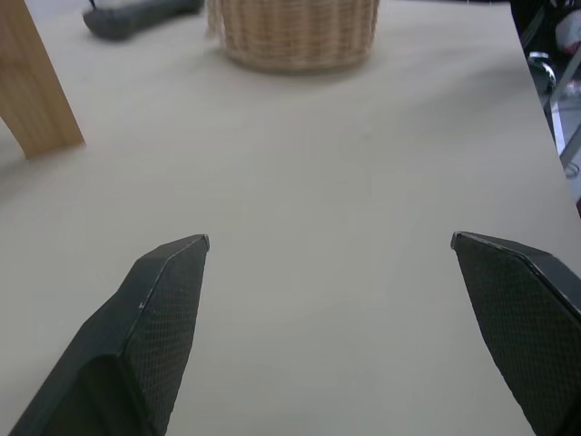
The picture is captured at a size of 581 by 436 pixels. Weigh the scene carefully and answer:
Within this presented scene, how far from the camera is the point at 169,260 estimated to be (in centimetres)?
7.4

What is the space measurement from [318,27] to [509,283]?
13.65 inches

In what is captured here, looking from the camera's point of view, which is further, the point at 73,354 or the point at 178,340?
the point at 178,340

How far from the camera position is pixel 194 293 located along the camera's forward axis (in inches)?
3.56

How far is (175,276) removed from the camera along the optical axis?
77 mm

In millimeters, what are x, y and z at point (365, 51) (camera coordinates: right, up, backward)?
(85, 187, -393)

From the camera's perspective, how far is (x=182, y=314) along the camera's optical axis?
8.0 cm

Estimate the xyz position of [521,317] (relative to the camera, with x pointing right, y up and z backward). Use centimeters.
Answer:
(4.8, -2.0, -7.2)

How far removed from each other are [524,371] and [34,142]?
34.9cm

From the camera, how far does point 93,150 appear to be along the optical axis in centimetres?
30.9

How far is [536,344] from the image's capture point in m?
0.068

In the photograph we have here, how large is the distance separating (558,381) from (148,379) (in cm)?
7.2

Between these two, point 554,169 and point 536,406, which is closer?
point 536,406

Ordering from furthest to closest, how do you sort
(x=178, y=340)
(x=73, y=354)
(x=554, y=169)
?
(x=554, y=169)
(x=178, y=340)
(x=73, y=354)

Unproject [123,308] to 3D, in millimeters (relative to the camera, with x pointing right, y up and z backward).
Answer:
(-29, -15, -62)

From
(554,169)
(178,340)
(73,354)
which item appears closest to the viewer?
(73,354)

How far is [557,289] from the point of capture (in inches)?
2.50

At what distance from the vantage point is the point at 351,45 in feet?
1.238

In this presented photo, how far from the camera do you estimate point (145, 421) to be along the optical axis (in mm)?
62

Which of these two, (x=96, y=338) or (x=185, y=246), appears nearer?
(x=96, y=338)
